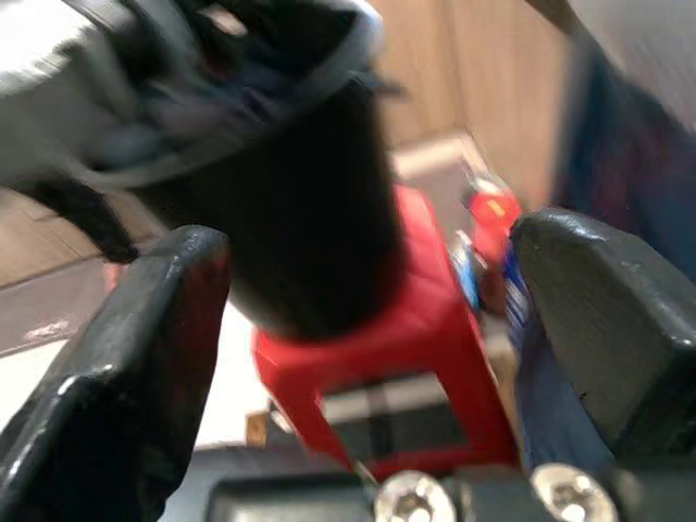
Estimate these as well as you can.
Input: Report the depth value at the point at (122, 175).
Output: 30.2 cm
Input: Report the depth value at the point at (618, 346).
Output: 6.8 cm
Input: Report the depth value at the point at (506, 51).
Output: 87.1 cm
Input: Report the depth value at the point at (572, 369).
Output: 8.2 cm
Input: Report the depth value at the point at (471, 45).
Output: 113.9 cm
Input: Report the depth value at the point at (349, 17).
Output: 37.5 cm
